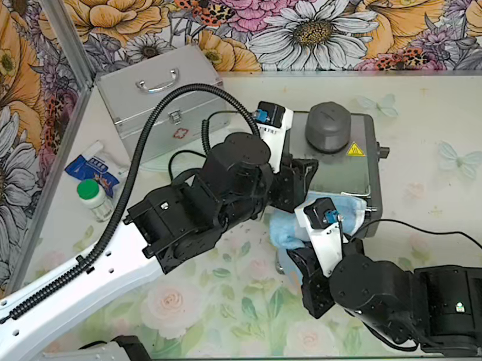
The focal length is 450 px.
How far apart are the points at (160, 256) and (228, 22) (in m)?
0.780
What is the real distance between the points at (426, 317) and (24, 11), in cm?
99.3
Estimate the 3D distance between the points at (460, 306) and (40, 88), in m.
0.992
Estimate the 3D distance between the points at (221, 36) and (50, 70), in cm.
42.8
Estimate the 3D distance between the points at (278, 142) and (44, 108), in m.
0.734
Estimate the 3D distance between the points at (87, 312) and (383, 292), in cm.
29.8
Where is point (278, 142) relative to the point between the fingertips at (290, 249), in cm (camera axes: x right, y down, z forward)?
-1.8, -16.1, -5.3
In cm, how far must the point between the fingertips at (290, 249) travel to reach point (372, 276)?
22.1
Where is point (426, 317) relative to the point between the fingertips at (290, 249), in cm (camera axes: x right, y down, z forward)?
14.3, 1.9, -17.6
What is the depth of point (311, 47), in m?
1.218
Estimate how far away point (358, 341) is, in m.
0.806
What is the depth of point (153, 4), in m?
1.104
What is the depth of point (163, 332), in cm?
81.6
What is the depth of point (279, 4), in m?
1.104
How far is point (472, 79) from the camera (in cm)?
125.8
